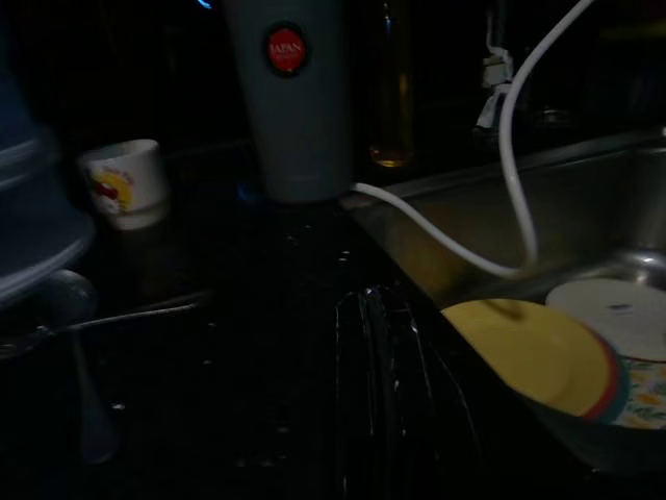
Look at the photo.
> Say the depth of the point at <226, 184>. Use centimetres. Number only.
55.7
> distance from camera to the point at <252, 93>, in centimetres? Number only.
42.1
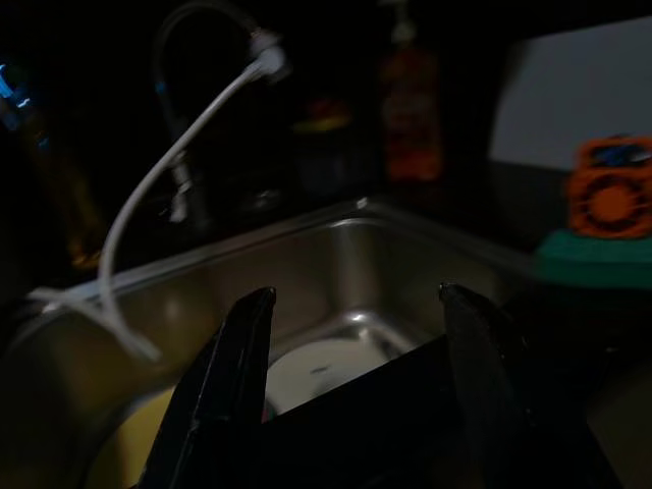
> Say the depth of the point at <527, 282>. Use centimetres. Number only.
40.4
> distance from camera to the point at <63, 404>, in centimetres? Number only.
50.8
